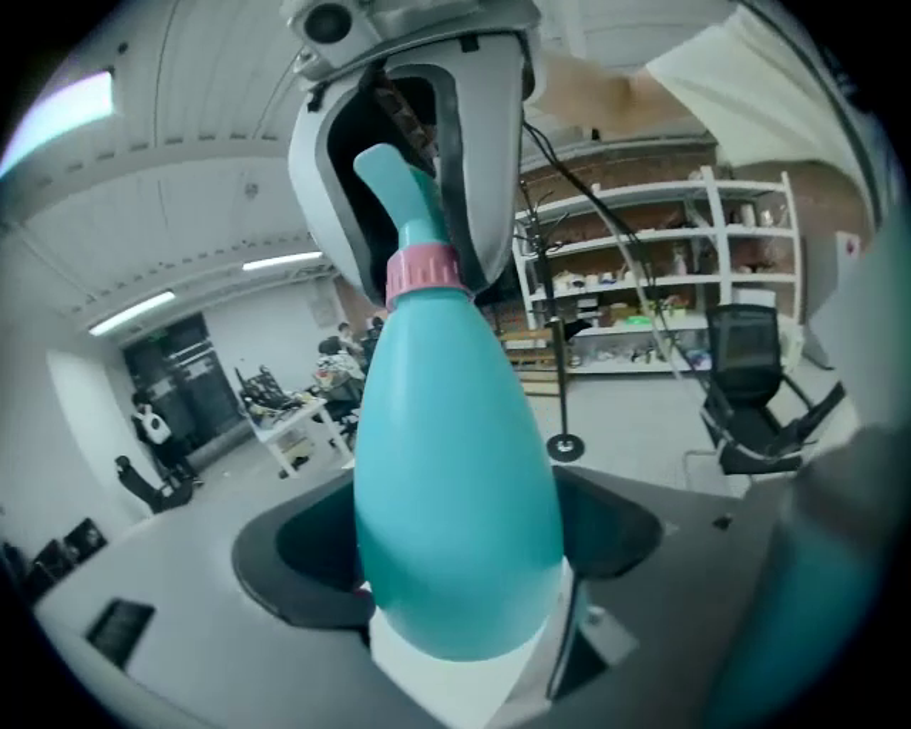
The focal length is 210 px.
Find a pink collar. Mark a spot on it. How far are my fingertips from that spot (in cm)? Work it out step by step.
Where the fingertips would meet: pixel (468, 462), depth ≈ 11.0 cm
Pink collar: pixel (426, 266), depth ≈ 6.3 cm
Forward = object depth - fingertip depth = 6.3 - 11.0 = -4.7 cm
Right of the fingertips ≈ -1.7 cm
Down from the fingertips ≈ -8.4 cm
Distance = √(forward² + right² + down²) = √((-4.7)² + (-1.7)² + (-8.4)²) = 9.8 cm
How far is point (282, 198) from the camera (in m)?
1.754
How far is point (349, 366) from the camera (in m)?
2.426
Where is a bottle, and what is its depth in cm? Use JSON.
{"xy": [456, 471], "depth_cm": 4.8}
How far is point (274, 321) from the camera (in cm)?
394.0
